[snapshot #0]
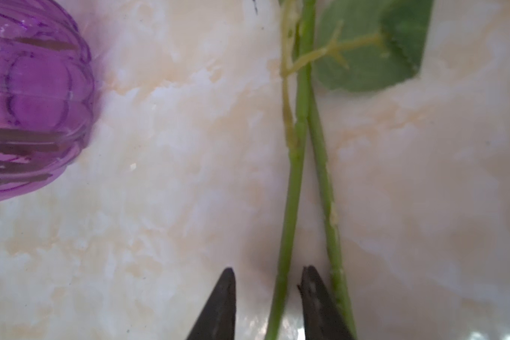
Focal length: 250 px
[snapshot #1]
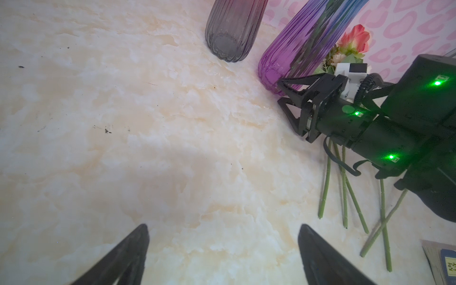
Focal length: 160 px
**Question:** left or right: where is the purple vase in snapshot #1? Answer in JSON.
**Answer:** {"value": "right"}

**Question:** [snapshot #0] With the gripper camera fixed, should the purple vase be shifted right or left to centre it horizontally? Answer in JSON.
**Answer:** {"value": "right"}

